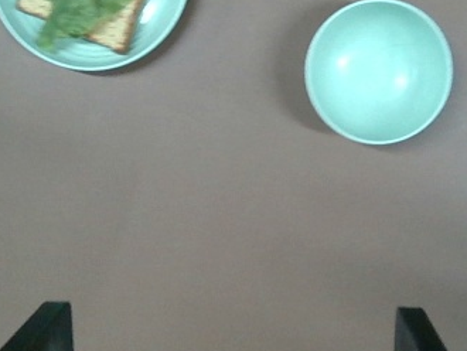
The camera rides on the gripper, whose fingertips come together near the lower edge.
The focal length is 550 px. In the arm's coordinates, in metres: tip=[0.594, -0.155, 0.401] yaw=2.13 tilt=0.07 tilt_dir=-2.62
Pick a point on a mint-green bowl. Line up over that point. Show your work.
Mint-green bowl: pixel (379, 60)
Spot straight below the gripper: (259, 181)
Error right in the picture ~ 0.124 m
Error up in the picture ~ 0.121 m
Picture right, in the arm's axes = (cos(yaw), sin(yaw)) = (cos(2.13), sin(2.13)) = (-0.531, 0.848)
Picture up, in the arm's axes = (-sin(yaw), cos(yaw)) = (-0.848, -0.531)
Move = error right * picture right + error up * picture up = 0.124 * (-0.531, 0.848) + 0.121 * (-0.848, -0.531) = (-0.168, 0.041) m
Goal = tip + move = (0.594, -0.155) + (-0.168, 0.041) = (0.426, -0.114) m
Length of the move = sqrt((-0.168)**2 + 0.041**2) = 0.173 m
Lined up already (within 0.02 m)? 0.173 >= 0.02, so no
